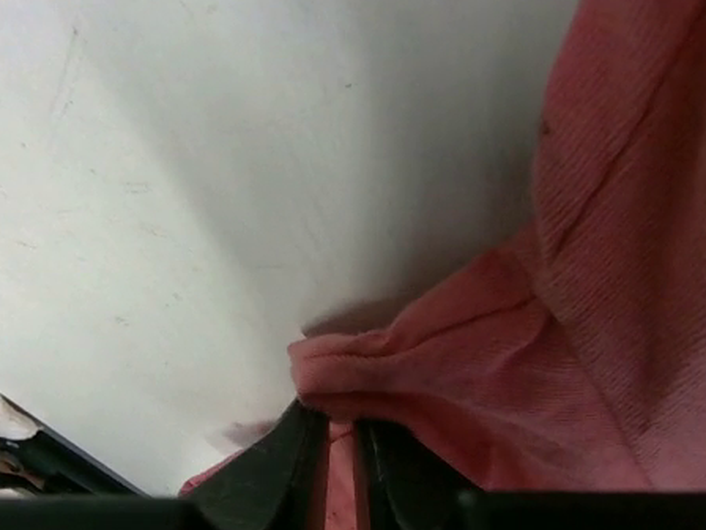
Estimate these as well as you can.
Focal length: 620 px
deeper of the point at (11, 322) and the point at (79, 221)	point at (11, 322)
true distance the point at (621, 297) to the hem near (393, 366) (cm)	4.1
range to the point at (175, 464) (cm)	22.9
camera proximity the point at (621, 297) vs the point at (448, 272)	point at (621, 297)
the hem near (393, 366) distance from lens (cm)	11.1
the point at (404, 414) z distance from camera (cm)	12.0
